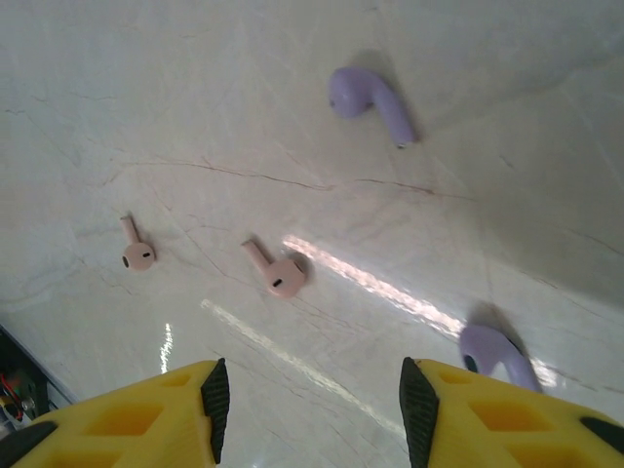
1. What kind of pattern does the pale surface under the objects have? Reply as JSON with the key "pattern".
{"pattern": "marble-like veins"}
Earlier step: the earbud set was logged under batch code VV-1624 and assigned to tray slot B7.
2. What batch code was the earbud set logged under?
The earbud set was logged under batch code VV-1624.
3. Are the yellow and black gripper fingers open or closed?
Open
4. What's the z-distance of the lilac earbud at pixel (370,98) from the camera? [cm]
11.8
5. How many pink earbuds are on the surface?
Two
